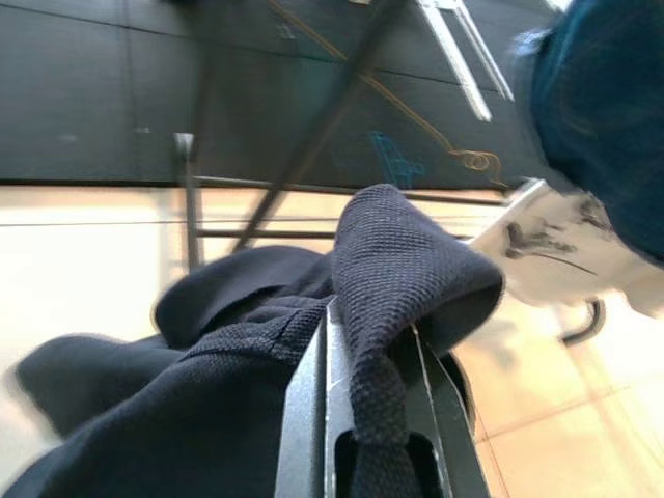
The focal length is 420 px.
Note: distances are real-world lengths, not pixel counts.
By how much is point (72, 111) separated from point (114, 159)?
15.0cm

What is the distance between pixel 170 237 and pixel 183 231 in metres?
0.03

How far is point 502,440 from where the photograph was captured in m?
0.97

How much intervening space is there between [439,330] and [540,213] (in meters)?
0.66

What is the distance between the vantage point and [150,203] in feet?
3.00

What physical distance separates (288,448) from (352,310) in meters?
0.02

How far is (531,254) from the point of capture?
741mm

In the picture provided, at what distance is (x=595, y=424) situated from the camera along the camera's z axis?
1.14 meters

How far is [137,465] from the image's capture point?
10.9cm

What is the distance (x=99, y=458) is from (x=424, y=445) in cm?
9.3

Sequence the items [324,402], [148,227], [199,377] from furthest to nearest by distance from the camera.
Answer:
[148,227] > [199,377] > [324,402]

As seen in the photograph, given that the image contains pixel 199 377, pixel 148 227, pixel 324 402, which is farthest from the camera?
pixel 148 227

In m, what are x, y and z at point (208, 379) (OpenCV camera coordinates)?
(-0.032, 0.033, 0.105)

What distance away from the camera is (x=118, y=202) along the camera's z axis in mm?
887

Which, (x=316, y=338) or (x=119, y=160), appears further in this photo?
(x=119, y=160)

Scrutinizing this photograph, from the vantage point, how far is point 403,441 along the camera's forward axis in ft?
0.20

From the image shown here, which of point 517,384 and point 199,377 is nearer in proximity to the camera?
point 199,377

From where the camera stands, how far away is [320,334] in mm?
77

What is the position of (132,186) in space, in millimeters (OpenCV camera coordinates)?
(-444, -131, 917)

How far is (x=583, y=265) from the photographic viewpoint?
2.306 feet

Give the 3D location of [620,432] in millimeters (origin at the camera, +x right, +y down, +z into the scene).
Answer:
(793, 518, 1175)

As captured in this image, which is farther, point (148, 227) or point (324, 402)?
point (148, 227)
